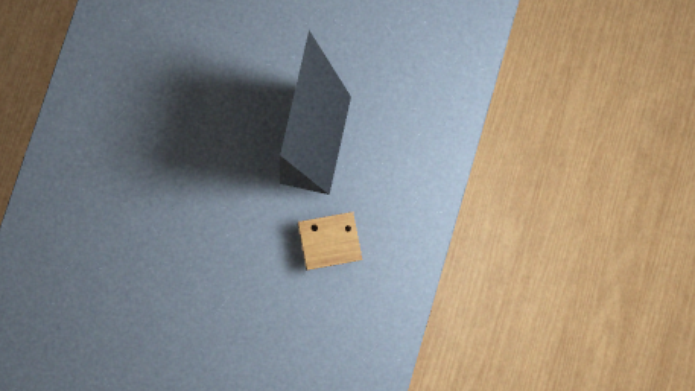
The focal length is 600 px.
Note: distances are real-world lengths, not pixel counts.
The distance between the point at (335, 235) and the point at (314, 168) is 0.095 m.
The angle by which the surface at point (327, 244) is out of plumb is 90 degrees.
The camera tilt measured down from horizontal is 80 degrees.
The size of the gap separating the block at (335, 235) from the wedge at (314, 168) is 0.030 m.
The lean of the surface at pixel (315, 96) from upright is 20 degrees.
